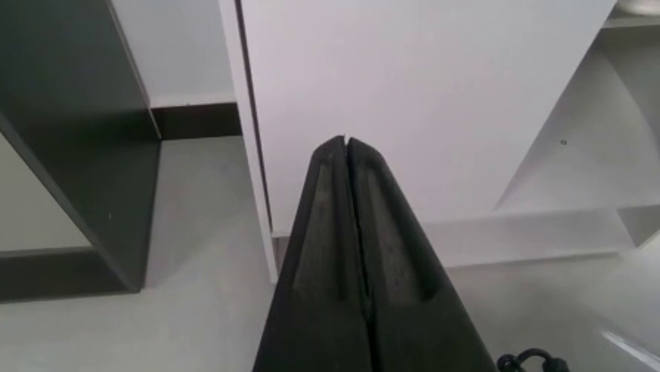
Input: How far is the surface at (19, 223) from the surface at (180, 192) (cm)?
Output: Somewhere around 25.4 centimetres.
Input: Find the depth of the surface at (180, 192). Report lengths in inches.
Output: That's 27.4 inches.
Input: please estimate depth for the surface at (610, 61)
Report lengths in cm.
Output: 65.5 centimetres from the camera.
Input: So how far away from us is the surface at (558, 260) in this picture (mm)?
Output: Its depth is about 673 millimetres.
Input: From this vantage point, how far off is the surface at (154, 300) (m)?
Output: Maybe 0.612 metres.
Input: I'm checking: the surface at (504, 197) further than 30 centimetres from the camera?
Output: yes
